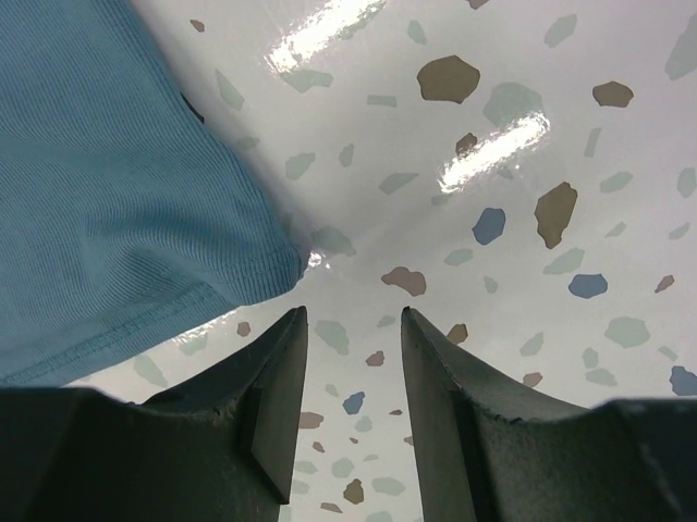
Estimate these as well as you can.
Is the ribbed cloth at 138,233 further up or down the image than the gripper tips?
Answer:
up
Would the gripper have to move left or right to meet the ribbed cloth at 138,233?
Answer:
left
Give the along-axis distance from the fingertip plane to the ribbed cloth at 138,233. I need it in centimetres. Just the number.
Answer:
4.2
